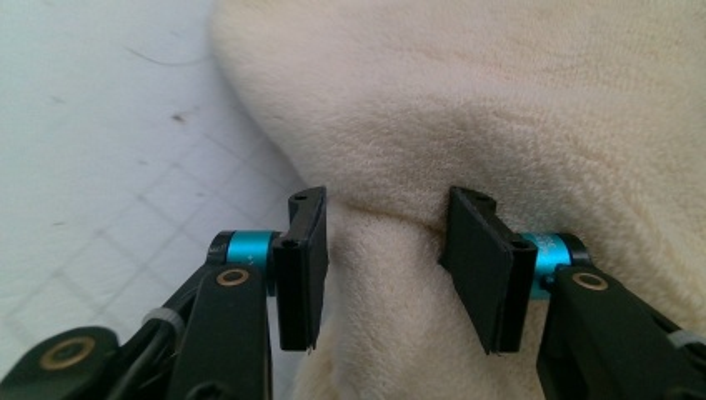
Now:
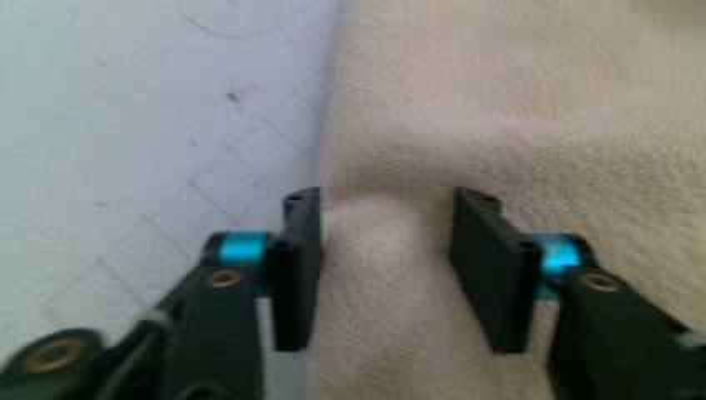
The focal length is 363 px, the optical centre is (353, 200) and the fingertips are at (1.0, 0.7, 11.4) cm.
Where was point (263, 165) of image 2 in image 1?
[207, 176]
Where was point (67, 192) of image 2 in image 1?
[25, 215]
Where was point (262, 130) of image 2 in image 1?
[205, 145]
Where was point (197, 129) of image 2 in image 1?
[145, 149]
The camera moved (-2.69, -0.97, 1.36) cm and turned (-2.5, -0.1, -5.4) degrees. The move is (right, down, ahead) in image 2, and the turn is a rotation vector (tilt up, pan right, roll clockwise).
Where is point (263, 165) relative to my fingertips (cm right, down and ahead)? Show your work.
Same point in image 1: (207, 176)
Lens distortion: small
With the camera's turn undone = (207, 176) rotated by (2.5, 0.1, 5.4) degrees = (211, 146)
Shift in x = 211 - 263 = -52 px
Pixels from centre = 211 - 353 = -142 px
Depth = (focal length * move right - pixels from centre * move ahead) / shift = (363 * (-2.69) - (-142) * 1.36) / (-52) = (-976.47 - (-193.12)) / (-52) = -783.35 / (-52) = 15.1 cm
Right of the camera = (x - centre x) * depth / focal length = (263 - 353) * 15.1 / 363 = -3.7 cm
Down from the camera = (y - centre y) * depth / focal length = (165 - 200) * 15.1 / 363 = -1.5 cm
Offset = (right, down, depth) - fingertips = (-3.7, -1.5, 15.1) - (1.0, 0.7, 11.4) = (-4.7, -2.2, 3.7) cm
Between the fingers? no
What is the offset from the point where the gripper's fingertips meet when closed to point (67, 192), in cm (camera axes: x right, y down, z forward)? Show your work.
Same point in image 1: (25, 215)
Lens distortion: small
With the camera's turn undone = (25, 215) rotated by (2.5, 0.1, 5.4) degrees = (27, 168)
Shift in x = 27 - 67 = -40 px
Pixels from centre = 27 - 353 = -326 px
Depth = (focal length * move right - pixels from centre * move ahead) / shift = (363 * (-2.69) - (-326) * 1.36) / (-40) = (-976.47 - (-443.36)) / (-40) = -533.11 / (-40) = 13.3 cm
Right of the camera = (x - centre x) * depth / focal length = (67 - 353) * 13.3 / 363 = -10.5 cm
Down from the camera = (y - centre y) * depth / focal length = (192 - 200) * 13.3 / 363 = -0.3 cm
Offset = (right, down, depth) - fingertips = (-10.5, -0.3, 13.3) - (1.0, 0.7, 11.4) = (-11.5, -1.0, 1.9) cm
Between the fingers? no
